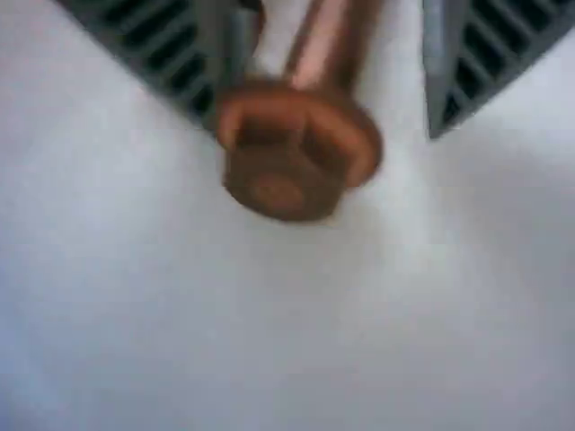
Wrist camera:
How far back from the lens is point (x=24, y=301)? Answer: 0.139 meters
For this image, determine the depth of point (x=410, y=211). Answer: 0.117 meters
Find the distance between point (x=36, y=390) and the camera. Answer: 0.160 meters
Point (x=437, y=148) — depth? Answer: 0.107 meters
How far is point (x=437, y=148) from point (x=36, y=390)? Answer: 0.170 meters
